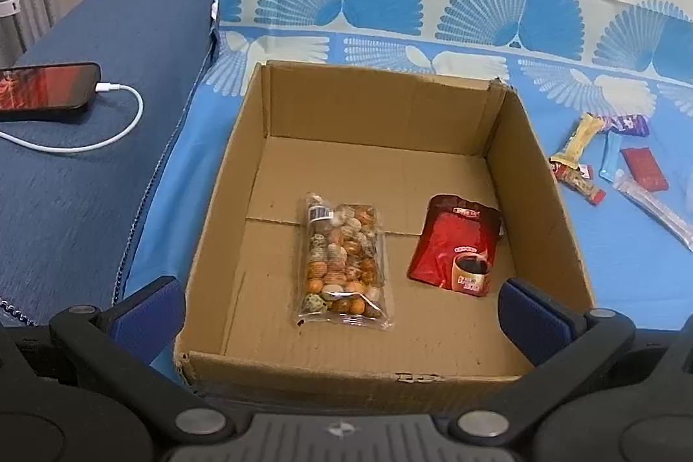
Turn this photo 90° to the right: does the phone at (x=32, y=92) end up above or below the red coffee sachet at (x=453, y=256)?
above

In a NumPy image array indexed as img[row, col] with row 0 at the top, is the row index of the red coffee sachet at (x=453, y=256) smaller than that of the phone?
no

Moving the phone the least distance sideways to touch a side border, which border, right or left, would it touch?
left

